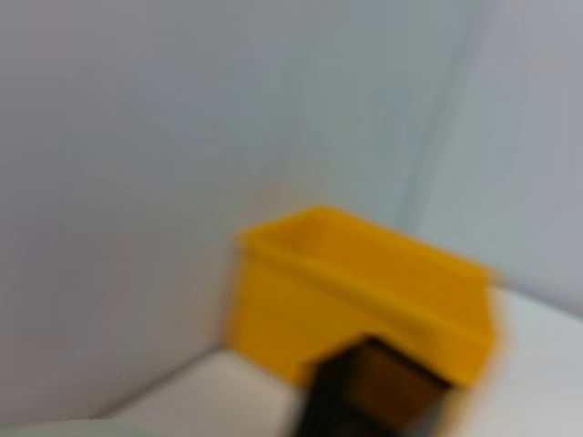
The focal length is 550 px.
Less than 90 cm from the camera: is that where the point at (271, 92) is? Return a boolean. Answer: true
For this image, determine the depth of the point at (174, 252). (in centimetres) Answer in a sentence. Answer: The camera sees the point at (174, 252) at a depth of 37.1 cm.
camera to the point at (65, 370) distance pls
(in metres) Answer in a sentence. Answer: From where the picture was taken, the point at (65, 370) is about 0.333 m away.
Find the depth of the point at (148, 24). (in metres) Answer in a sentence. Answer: The camera sees the point at (148, 24) at a depth of 0.290 m.
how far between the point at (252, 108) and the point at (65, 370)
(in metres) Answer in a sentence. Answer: The actual distance between the point at (252, 108) and the point at (65, 370) is close to 0.204 m.
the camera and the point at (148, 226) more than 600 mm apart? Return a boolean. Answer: false
